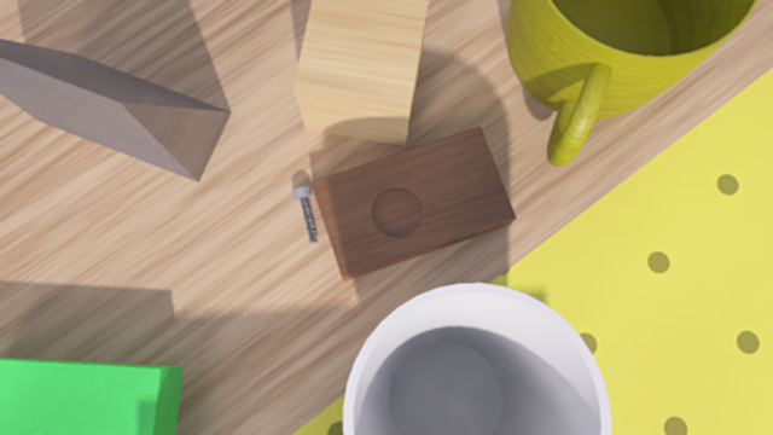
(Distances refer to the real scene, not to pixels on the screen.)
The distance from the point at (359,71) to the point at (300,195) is 0.068 m.
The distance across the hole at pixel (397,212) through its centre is 0.024 m.
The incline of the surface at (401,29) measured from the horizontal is 0°.
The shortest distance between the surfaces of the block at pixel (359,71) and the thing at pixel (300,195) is 0.031 m.
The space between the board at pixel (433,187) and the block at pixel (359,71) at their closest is 0.007 m.
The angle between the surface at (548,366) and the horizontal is 83°.
